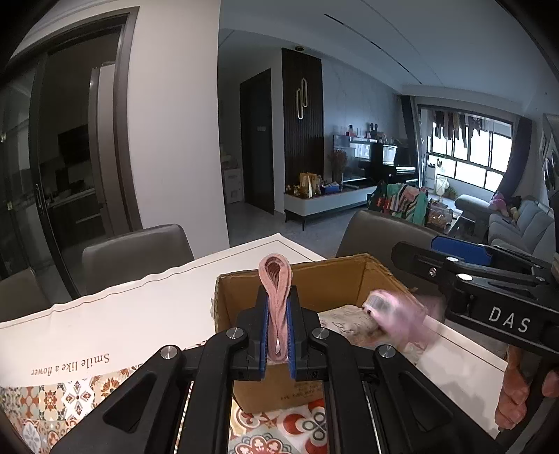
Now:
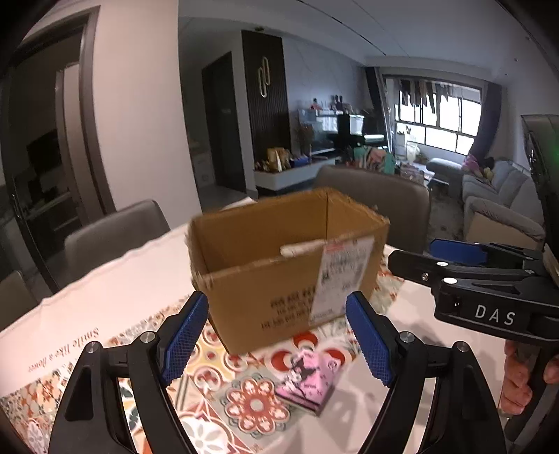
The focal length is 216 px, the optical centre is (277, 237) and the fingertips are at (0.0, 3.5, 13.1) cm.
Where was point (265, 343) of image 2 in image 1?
[279, 406]
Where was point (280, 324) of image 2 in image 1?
[298, 395]
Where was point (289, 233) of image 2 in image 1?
[320, 295]
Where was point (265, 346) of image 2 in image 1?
[279, 408]
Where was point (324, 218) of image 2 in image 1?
[358, 282]
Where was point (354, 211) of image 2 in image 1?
[390, 284]
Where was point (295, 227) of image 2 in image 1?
[327, 290]
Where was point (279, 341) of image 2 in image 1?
[294, 405]
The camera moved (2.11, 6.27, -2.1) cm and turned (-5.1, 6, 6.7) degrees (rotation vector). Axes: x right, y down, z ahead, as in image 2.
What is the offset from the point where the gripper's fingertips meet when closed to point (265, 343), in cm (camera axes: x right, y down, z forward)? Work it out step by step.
Same point in image 1: (279, 406)
Lens distortion: too large to triangulate
Depth ≈ 25.9 cm
Right of the camera ≈ -1.6 cm
Down from the camera ≈ 13.9 cm
Offset = (right, down, depth) − fingertips = (-1.6, 13.9, 25.9) − (0.0, 3.5, 13.1) = (-1.6, 10.4, 12.8) cm
Is that point where the fingertips would close? no
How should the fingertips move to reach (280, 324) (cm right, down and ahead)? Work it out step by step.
Same point in image 1: (298, 395)
Lens distortion: too large to triangulate
Depth ≈ 24.8 cm
Right of the camera ≈ 0.4 cm
Down from the camera ≈ 10.7 cm
Offset = (right, down, depth) − fingertips = (0.4, 10.7, 24.8) − (0.0, 3.5, 13.1) = (0.4, 7.2, 11.7) cm
Is that point where the fingertips would close? no
